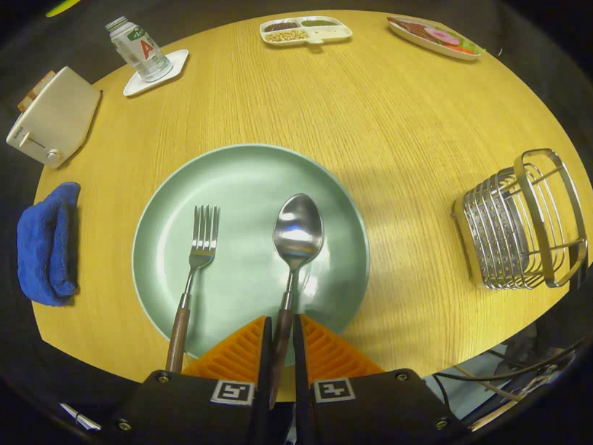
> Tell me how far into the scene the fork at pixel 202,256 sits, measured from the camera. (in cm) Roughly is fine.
Measured from the camera, the fork at pixel 202,256 is 18 cm away.
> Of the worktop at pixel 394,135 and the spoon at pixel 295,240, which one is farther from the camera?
Depth comparison of the spoon at pixel 295,240 and the worktop at pixel 394,135: the farther is the worktop.
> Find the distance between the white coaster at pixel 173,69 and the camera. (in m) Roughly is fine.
The distance from the camera to the white coaster at pixel 173,69 is 0.30 m.
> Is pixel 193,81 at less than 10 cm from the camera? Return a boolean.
False
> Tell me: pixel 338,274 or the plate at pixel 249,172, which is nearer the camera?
Of pixel 338,274 and the plate at pixel 249,172, the one in front from the camera's view is pixel 338,274.
